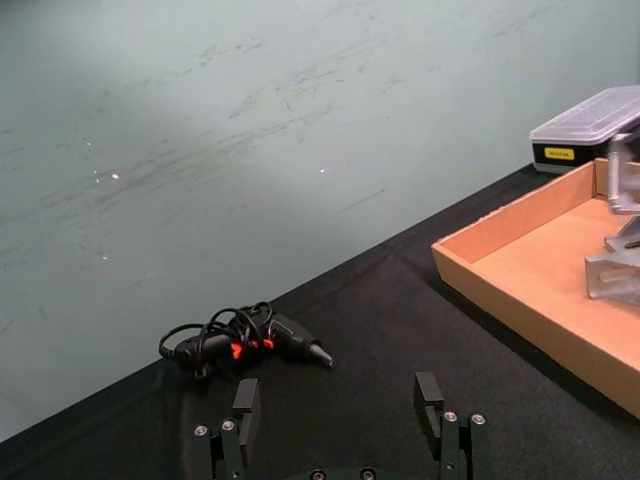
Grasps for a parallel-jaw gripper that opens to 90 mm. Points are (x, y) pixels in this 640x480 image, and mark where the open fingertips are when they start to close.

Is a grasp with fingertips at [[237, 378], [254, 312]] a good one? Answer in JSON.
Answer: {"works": true}

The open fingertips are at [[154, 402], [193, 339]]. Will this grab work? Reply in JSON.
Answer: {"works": false, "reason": "off_balance"}

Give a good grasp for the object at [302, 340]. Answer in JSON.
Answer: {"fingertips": [[162, 364], [217, 376]]}

